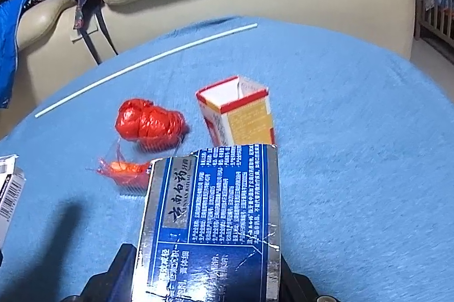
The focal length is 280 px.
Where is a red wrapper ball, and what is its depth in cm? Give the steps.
Position in the image: (157, 129)
Opposite edges: (118, 112), (181, 137)
Size in the image = sqrt((181 - 118)^2 + (137 - 112)^2) = 68 px
Physical size: about 7.9 cm
Distance from the camera = focal length * physical size / size in the image = 280 * 7.9 / 68 = 32.5 cm
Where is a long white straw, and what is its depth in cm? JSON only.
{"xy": [252, 26], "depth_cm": 58.0}
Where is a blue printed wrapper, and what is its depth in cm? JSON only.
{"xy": [207, 267], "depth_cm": 9.2}
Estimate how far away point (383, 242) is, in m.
0.180
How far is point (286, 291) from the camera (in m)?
0.082
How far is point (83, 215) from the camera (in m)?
0.292
